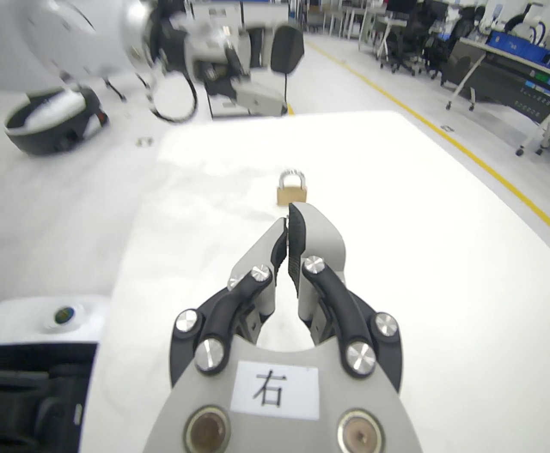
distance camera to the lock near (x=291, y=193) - 0.303 metres
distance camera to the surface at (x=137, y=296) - 0.224 metres
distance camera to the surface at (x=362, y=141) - 0.440 metres
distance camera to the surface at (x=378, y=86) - 3.014 metres
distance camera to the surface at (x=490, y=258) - 0.249 metres
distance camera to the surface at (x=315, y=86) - 3.012 metres
